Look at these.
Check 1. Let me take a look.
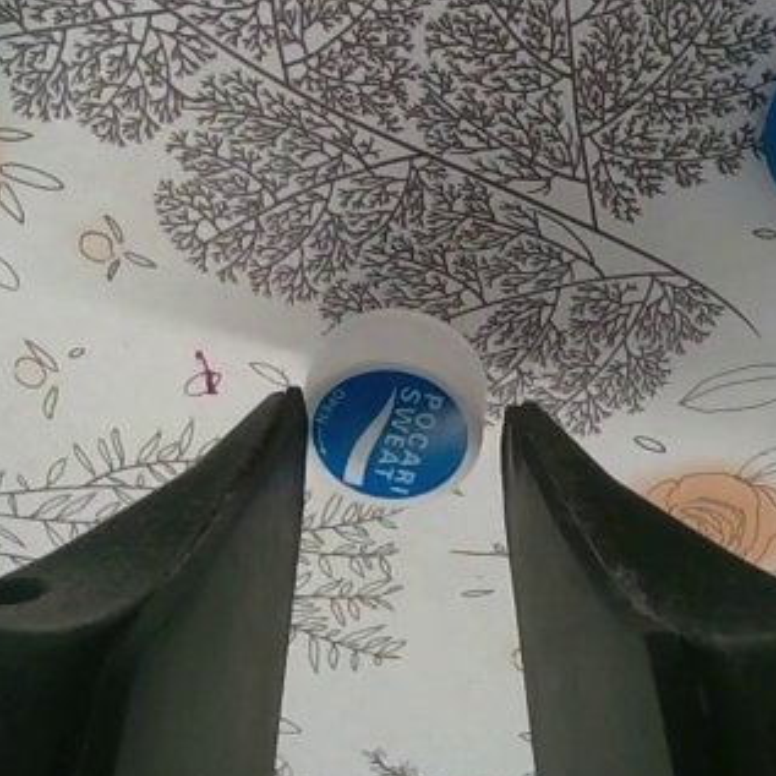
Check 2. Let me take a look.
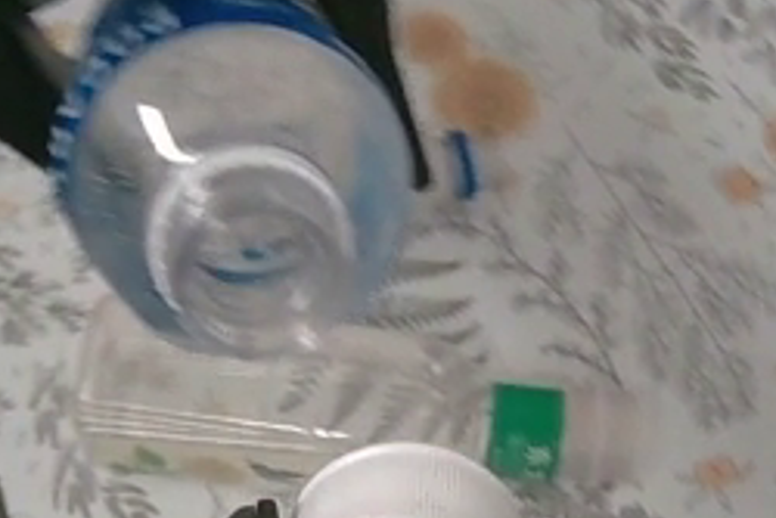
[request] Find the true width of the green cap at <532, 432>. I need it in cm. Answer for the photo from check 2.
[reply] ~3.6 centimetres
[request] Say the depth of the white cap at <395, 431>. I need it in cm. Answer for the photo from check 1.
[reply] ~14.1 centimetres
